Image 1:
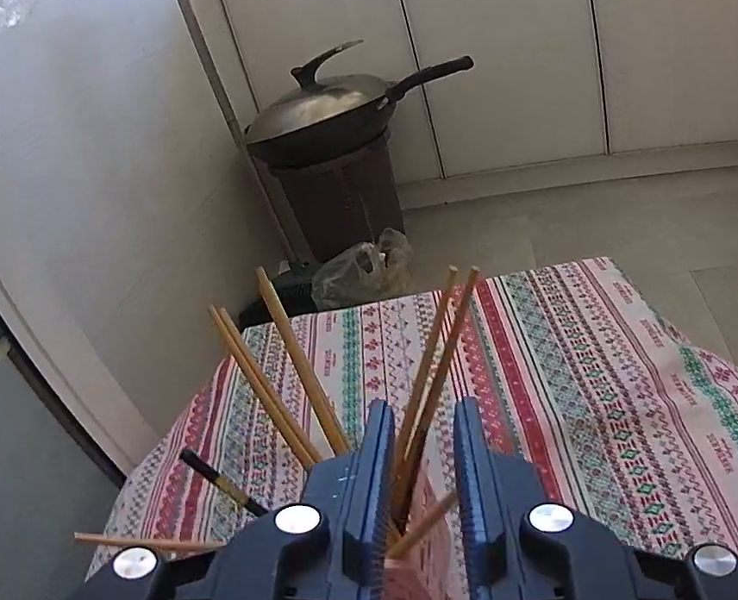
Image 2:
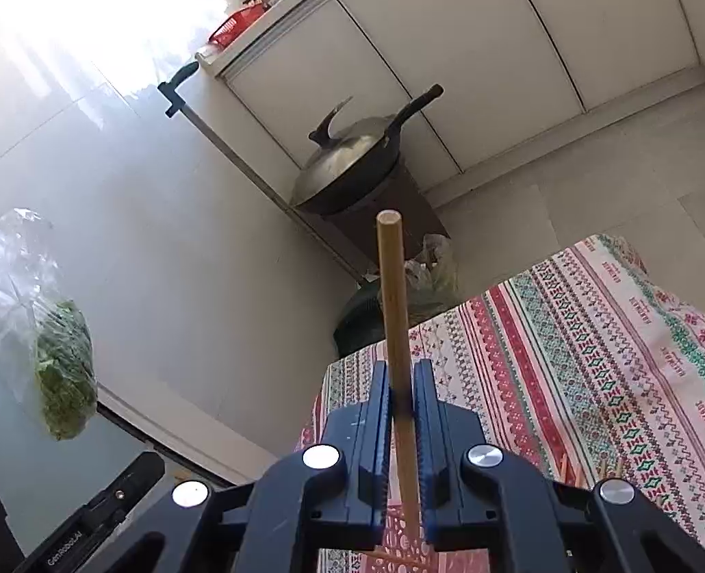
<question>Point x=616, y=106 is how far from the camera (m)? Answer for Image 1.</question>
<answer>Roughly 1.057 meters from the viewpoint.</answer>
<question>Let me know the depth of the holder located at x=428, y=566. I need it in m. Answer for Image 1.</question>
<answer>Its depth is about 0.291 meters.</answer>
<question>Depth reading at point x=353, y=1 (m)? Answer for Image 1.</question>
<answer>Point x=353, y=1 sits about 1.016 meters away.</answer>
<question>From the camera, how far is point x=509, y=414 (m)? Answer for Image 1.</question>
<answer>I'd say 0.421 meters.</answer>
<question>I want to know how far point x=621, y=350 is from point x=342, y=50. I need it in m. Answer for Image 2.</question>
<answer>Estimated: 0.955 meters.</answer>
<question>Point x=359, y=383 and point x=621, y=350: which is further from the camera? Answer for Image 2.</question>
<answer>Point x=359, y=383, it's more distant.</answer>
